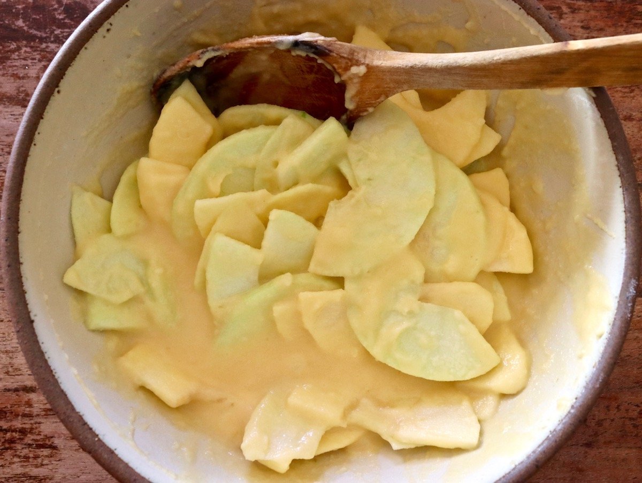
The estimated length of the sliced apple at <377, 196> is 6 cm.
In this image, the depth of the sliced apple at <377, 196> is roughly 32 cm.
